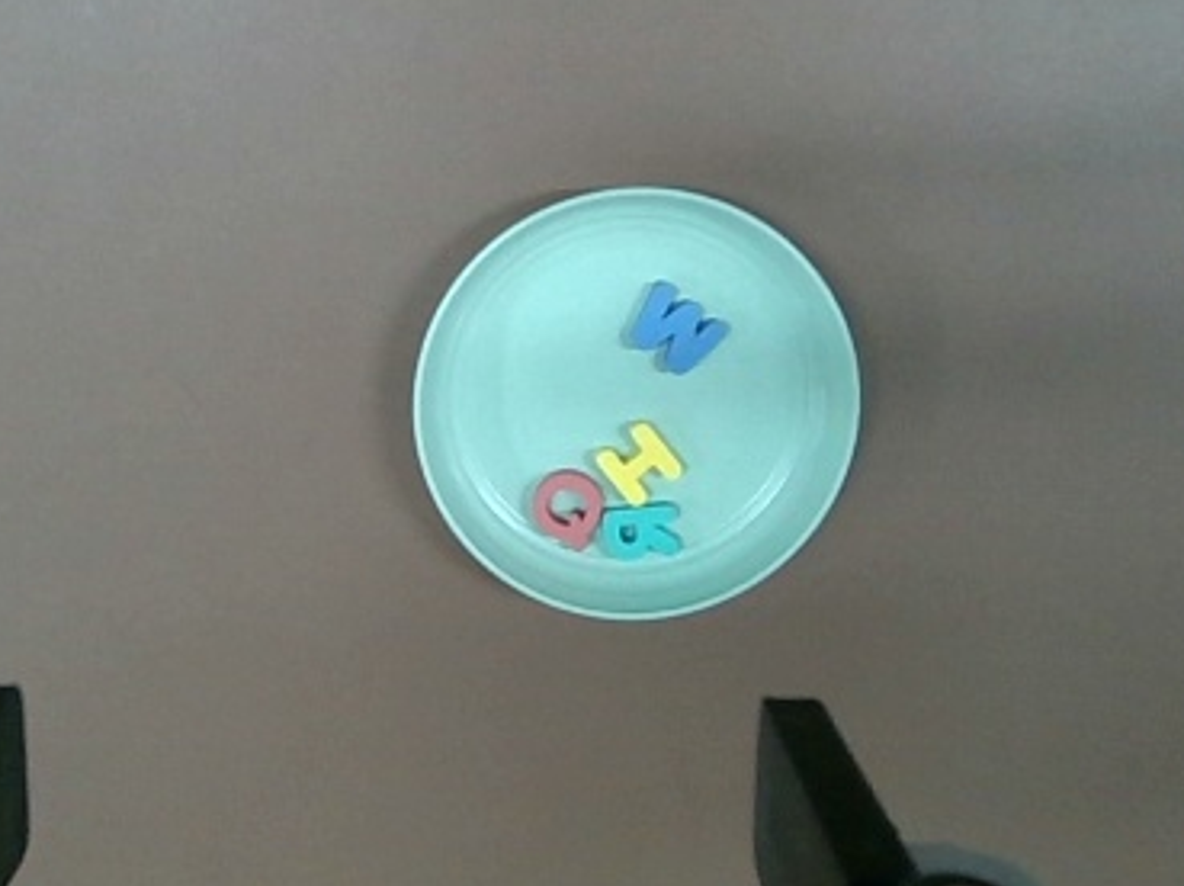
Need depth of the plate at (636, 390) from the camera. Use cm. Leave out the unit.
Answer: 58.1
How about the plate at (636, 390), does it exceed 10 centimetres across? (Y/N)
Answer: Y
